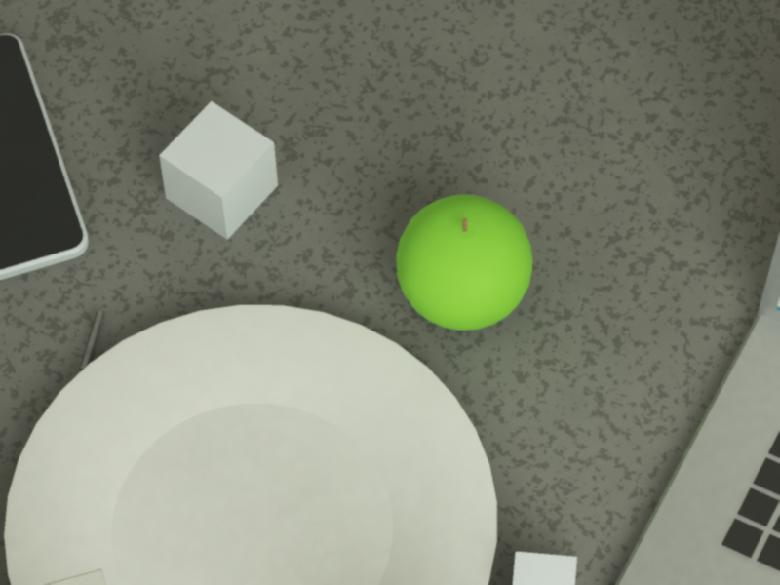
Along the camera's viewing axis, the cube located at 218,170 is 5.0 feet out.
Along the camera's viewing axis, the surface at 398,481 is 4.9 feet out.
The z-distance from the camera to the surface at 271,373 is 5.0 feet.
The picture puts the surface at 394,532 at a depth of 4.8 feet.
Going straight from the surface at 261,323 to the cube located at 218,170 covers 0.3 feet.
